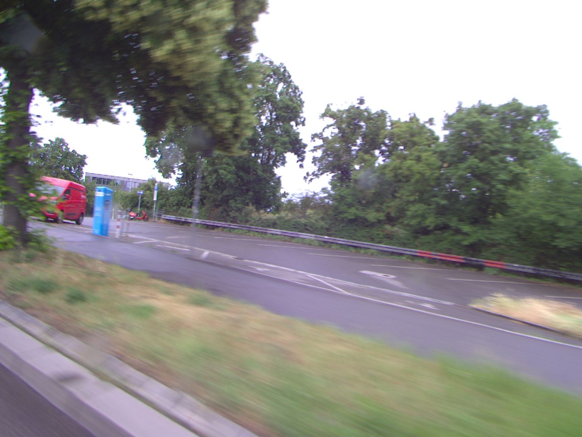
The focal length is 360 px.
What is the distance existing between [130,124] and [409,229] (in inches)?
672

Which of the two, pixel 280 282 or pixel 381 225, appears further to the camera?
pixel 381 225

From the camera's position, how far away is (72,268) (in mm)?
6177

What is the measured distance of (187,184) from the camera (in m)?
34.3

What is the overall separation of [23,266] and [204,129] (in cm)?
454

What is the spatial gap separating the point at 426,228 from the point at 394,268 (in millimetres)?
5530

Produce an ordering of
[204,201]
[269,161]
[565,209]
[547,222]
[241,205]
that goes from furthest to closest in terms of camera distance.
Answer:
[269,161] → [204,201] → [241,205] → [547,222] → [565,209]

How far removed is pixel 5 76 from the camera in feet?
22.7

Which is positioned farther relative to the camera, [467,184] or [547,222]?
[467,184]

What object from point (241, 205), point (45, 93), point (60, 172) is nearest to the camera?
point (45, 93)

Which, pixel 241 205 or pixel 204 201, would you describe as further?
pixel 204 201

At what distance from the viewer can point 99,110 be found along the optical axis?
30.7ft

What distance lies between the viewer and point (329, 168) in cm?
2579

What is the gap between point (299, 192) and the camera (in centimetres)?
2723

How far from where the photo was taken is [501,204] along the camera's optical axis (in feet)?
66.5

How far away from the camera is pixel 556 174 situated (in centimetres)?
1689

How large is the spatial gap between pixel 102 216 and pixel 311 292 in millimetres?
9546

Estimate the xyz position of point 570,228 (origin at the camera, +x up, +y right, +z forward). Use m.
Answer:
(-0.43, 12.48, 15.67)

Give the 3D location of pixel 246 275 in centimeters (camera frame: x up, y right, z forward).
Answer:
(-131, -107, 851)

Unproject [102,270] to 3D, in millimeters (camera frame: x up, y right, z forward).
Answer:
(-947, -3541, 6844)

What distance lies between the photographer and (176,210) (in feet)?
109

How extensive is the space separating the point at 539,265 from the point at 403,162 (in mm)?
9590

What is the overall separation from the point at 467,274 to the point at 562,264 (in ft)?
15.8
